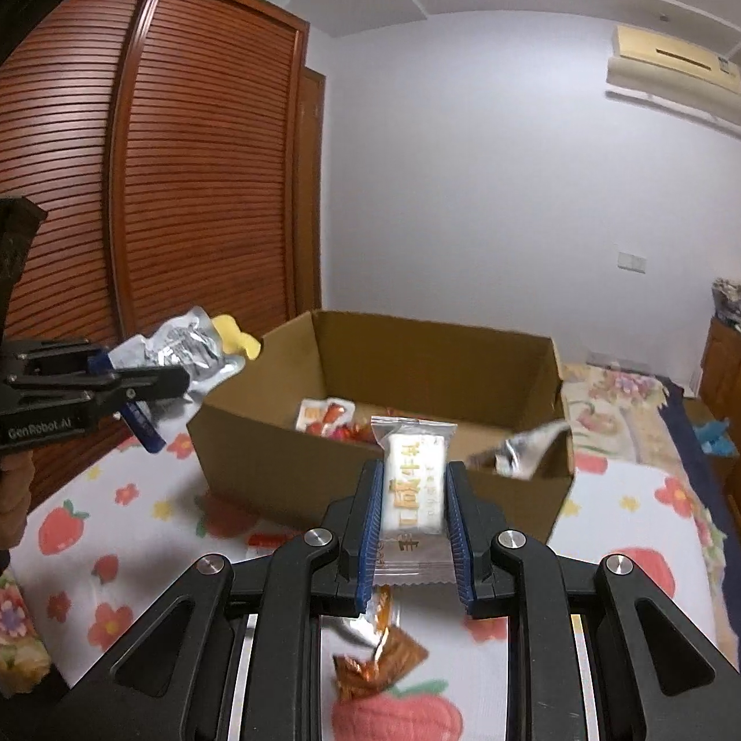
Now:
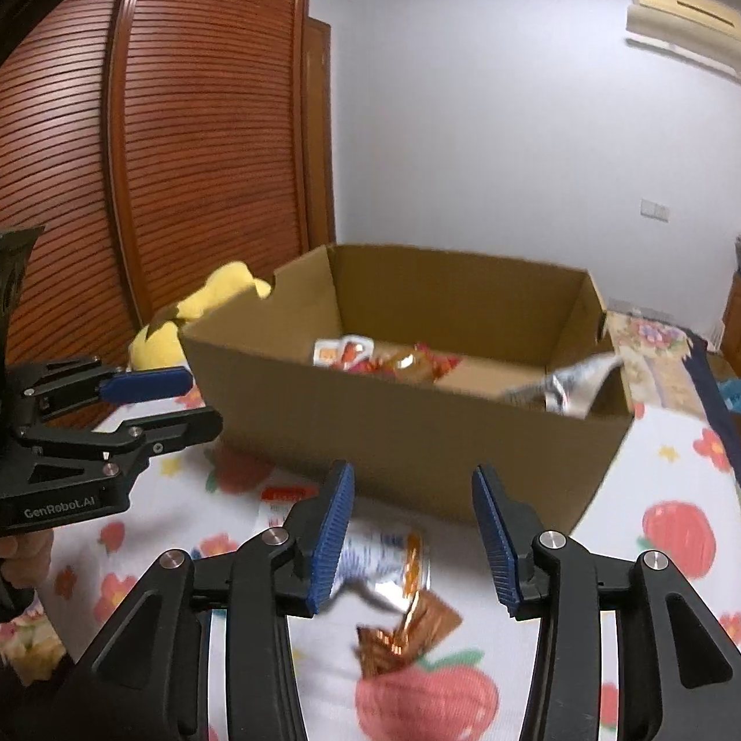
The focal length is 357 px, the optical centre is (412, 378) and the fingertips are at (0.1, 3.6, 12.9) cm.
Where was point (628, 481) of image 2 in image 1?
[587, 532]
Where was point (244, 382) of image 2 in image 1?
[235, 441]
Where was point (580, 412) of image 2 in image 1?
[526, 474]
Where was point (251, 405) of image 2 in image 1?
[241, 462]
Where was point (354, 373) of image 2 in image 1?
[334, 440]
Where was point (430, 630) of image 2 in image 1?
[399, 661]
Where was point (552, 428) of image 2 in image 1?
[501, 488]
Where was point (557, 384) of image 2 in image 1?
[509, 447]
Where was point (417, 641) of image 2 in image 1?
[387, 670]
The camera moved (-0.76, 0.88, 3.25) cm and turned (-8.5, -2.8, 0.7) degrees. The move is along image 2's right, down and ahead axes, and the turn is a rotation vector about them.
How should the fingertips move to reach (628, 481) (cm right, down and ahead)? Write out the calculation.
In image 1: (587, 532)
Lens distortion: too large to triangulate
Depth ≈ 25.5 cm
Right of the camera ≈ 18.5 cm
Down from the camera ≈ 8.8 cm
Offset = (right, down, depth) − fingertips = (18.5, 8.8, 25.5) − (0.1, 3.6, 12.9) = (18.4, 5.2, 12.6) cm
Between the fingers? no
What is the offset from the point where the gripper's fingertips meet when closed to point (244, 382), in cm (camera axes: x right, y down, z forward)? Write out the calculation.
In image 1: (235, 441)
Lens distortion: too large to triangulate
Depth ≈ 22.2 cm
Right of the camera ≈ -11.4 cm
Down from the camera ≈ 0.3 cm
Offset = (right, down, depth) − fingertips = (-11.4, 0.3, 22.2) − (0.1, 3.6, 12.9) = (-11.5, -3.3, 9.3) cm
Between the fingers? no
